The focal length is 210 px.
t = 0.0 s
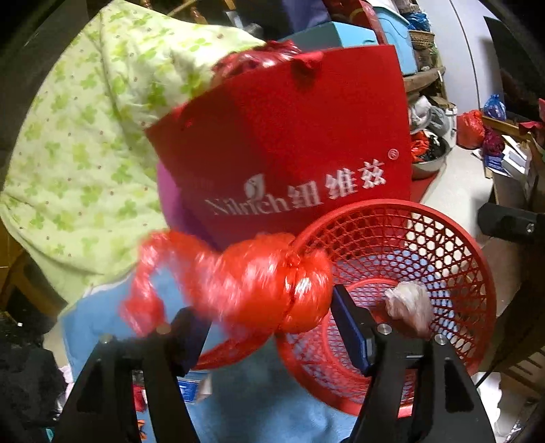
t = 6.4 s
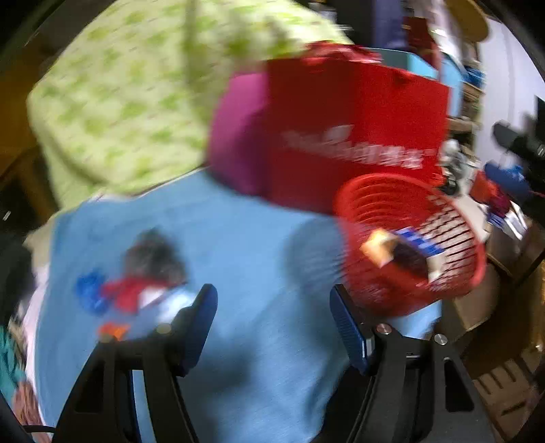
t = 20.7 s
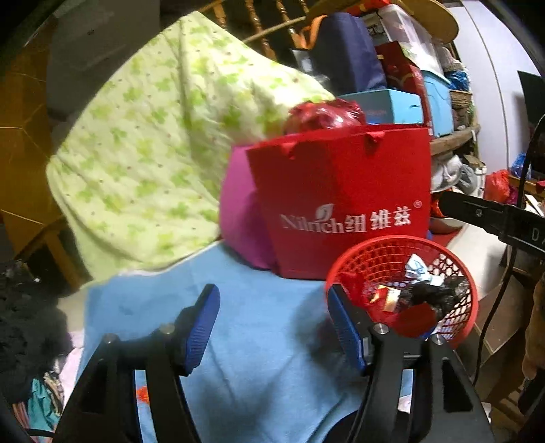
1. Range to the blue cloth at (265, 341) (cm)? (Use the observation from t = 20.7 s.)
37.9
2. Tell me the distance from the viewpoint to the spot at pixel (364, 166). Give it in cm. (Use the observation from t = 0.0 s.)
22.1
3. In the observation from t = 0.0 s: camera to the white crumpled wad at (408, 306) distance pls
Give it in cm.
22.1
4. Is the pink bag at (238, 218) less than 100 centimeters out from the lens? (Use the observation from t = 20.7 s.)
Yes.
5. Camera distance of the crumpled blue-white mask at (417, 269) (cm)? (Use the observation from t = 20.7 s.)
30.2
